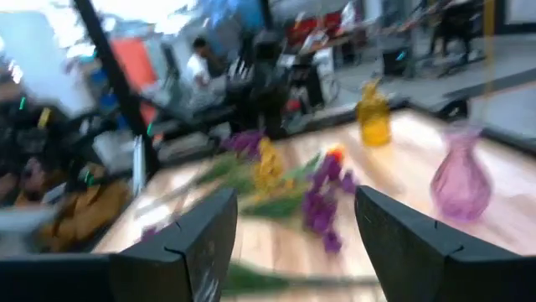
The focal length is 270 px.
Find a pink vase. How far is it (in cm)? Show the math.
Pixel: (461, 187)
Edge pixels: (453, 218), (477, 128)
Span in pixels = √((477 - 453)² + (218 - 128)²) = 93 px
Actual span ≈ 11.0 cm
Depth = focal length · actual span / span in pixels = 270 · 11.0 / 93 = 31.9 cm
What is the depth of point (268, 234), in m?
0.389
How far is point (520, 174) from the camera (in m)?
0.366
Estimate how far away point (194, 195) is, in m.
0.571
